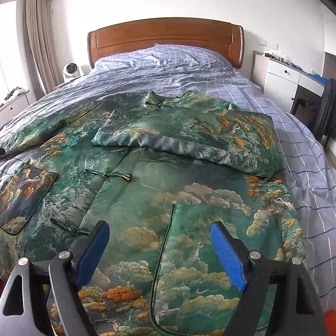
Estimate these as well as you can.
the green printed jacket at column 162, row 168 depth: 22.1 cm.
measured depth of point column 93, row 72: 122.5 cm.
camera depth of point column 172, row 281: 11.1 cm.
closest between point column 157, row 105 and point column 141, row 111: Point column 141, row 111.
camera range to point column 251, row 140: 25.9 cm.
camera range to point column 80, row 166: 22.6 cm.
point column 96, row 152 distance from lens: 25.1 cm.
